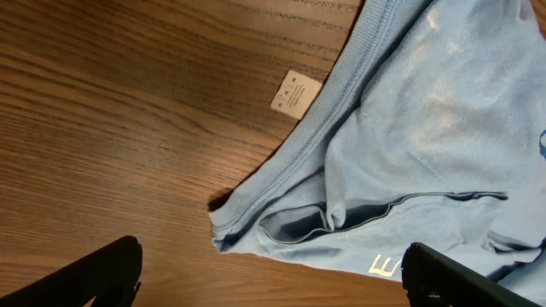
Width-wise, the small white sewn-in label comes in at 2.2 cm.
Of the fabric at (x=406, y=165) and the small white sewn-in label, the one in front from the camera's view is the small white sewn-in label.
